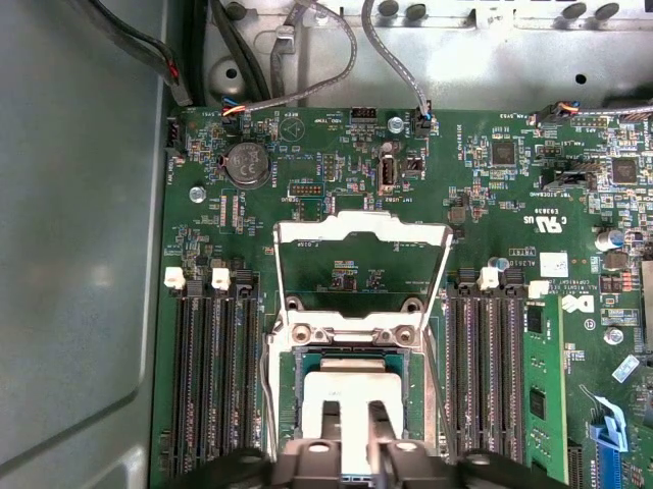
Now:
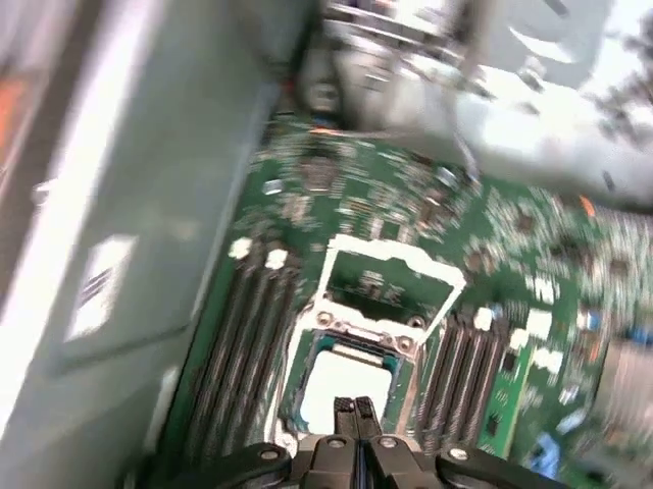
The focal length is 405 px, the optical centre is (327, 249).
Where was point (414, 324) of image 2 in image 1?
[409, 308]
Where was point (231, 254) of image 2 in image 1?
[168, 285]
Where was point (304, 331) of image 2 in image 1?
[282, 354]
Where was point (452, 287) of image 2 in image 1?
[439, 249]
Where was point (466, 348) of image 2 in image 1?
[479, 319]
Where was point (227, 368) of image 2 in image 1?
[200, 425]
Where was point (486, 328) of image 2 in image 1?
[494, 286]
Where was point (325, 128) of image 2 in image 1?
[237, 106]
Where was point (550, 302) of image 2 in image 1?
[559, 237]
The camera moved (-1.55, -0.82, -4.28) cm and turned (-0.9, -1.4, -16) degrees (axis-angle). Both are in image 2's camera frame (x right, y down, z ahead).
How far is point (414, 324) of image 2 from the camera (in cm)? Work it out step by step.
In image 1: (409, 308)
Lens distortion: small
With the camera's turn undone = (409, 308) rotated by (0.9, 1.4, 16) degrees = (400, 324)
Shift in x = 400 - 414 = -14 px
Pixels from centre = 400 - 327 = 73 px
Depth = (focal length · move right - pixels from centre · move ahead) / shift = (405 · (-1.55) - 73 · (-4.28)) / (-14) = (-627.75 - (-312.44)) / (-14) = -315.31 / (-14) = 22.5 cm
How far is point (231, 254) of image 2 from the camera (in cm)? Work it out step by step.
In image 1: (168, 285)
Lens distortion: small
With the camera's turn undone = (168, 285) rotated by (0.9, 1.4, 16) degrees = (176, 235)
Shift in x = 176 - 231 = -55 px
Pixels from centre = 176 - 327 = -151 px
Depth = (focal length · move right - pixels from centre · move ahead) / shift = (405 · (-1.55) - (-151) · (-4.28)) / (-55) = (-627.75 - 646.28) / (-55) = -1274.03 / (-55) = 23.2 cm
